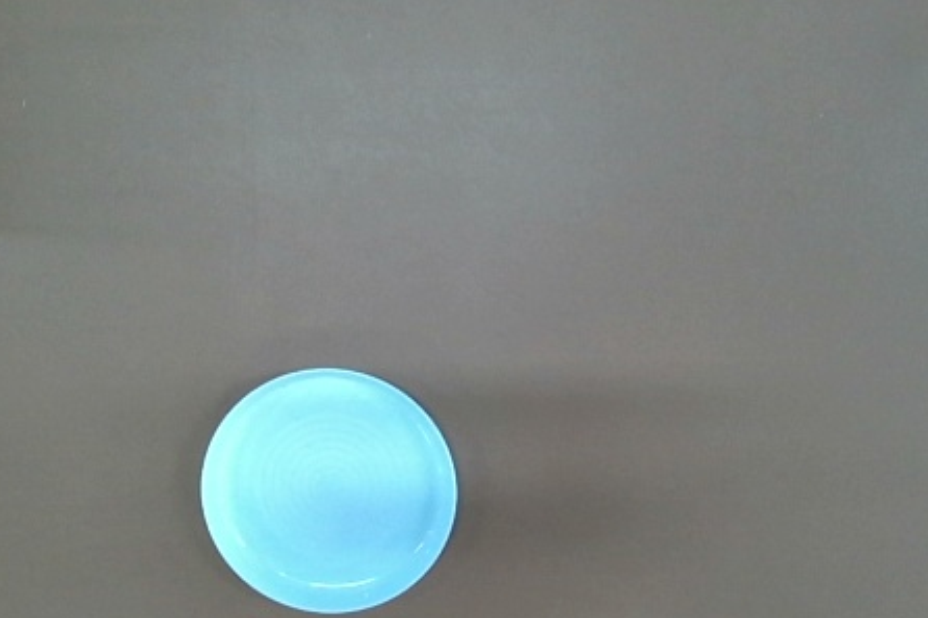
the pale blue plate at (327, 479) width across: 0.186m
